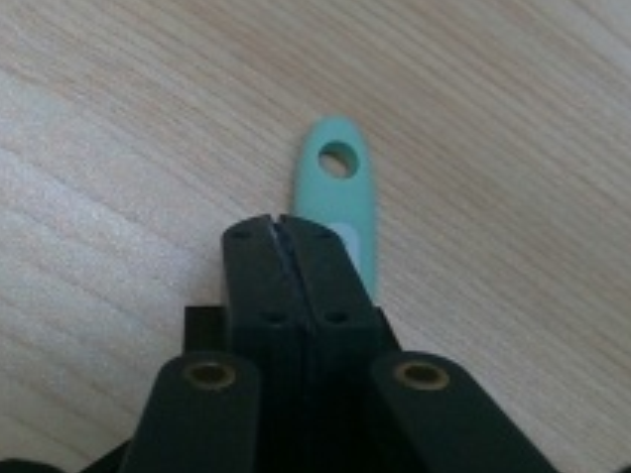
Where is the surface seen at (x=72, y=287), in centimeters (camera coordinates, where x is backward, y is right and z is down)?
(-10.8, -4.2, 0.9)

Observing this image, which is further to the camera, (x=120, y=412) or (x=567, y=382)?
(x=567, y=382)

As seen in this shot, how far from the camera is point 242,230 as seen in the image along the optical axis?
11.4cm

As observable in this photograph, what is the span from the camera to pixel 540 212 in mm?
135

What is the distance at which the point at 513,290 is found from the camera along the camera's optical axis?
0.427 ft

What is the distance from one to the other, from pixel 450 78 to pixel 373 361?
7.9 cm

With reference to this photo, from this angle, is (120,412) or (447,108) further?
(447,108)

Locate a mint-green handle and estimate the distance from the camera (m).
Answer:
[334, 165], 0.126 m

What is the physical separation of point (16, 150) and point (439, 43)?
0.285ft

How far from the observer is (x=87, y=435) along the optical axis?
0.339ft

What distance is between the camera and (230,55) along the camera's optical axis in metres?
0.125

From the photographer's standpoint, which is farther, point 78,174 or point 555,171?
point 555,171

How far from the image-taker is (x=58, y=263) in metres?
0.108

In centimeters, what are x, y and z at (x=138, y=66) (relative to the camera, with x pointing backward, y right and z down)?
(-11.9, -3.4, -3.2)

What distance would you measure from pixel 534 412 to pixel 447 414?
0.219ft

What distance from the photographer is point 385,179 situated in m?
0.128

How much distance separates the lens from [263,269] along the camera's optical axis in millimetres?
86

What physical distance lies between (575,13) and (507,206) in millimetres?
49
